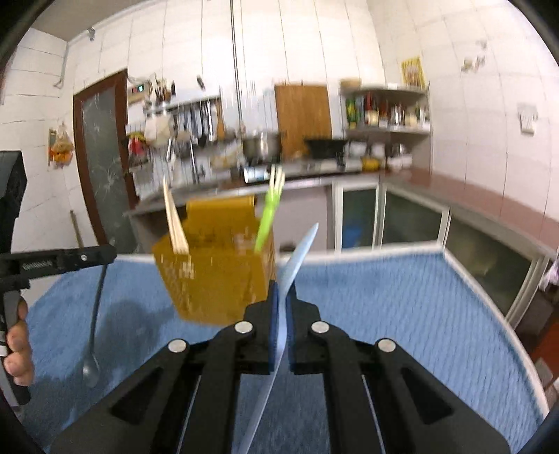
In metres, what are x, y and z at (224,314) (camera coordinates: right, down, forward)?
(-0.074, 0.114, 0.266)

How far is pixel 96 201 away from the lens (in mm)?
1422

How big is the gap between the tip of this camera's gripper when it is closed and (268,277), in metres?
0.130

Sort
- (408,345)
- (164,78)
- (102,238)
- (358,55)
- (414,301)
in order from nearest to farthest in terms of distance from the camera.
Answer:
(408,345), (414,301), (164,78), (358,55), (102,238)

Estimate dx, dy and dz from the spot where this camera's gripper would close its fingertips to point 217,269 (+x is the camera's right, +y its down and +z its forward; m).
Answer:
(-0.071, 0.010, 0.106)

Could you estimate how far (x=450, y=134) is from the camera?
102.0 centimetres

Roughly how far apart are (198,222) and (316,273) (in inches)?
8.48

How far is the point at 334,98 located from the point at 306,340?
6.113 ft

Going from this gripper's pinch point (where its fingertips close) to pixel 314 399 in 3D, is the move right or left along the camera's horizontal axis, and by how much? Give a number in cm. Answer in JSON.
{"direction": "right", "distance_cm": 3.5}

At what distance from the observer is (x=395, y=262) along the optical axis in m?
0.374

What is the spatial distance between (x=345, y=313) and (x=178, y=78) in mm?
1804

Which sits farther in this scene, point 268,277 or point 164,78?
point 164,78

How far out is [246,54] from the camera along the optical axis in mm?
1243

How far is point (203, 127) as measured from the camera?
4.406ft

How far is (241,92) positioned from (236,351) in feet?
5.579

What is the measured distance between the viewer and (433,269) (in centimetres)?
33.5

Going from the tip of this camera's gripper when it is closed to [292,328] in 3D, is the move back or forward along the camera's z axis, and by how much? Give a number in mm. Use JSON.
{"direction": "back", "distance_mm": 48}

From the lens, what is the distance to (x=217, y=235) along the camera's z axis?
303mm

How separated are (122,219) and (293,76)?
6.177 ft

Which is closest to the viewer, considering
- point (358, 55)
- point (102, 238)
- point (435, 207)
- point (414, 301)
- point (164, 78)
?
point (414, 301)

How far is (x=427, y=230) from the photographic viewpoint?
0.877 m

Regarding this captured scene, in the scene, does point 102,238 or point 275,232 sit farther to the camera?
point 102,238

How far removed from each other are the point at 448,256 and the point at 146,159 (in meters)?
1.784

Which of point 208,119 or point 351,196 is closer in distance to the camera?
point 351,196

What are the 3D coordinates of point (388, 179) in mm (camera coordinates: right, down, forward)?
(624, -285, 1097)

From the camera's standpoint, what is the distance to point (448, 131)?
1.036 m

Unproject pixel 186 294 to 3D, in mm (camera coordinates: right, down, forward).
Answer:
(-127, 88, 263)
